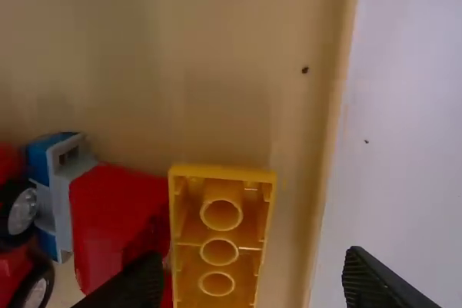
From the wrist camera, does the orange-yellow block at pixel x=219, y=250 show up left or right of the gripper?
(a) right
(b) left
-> b
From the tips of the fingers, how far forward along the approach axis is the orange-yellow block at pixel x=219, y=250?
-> 0.011 meters.
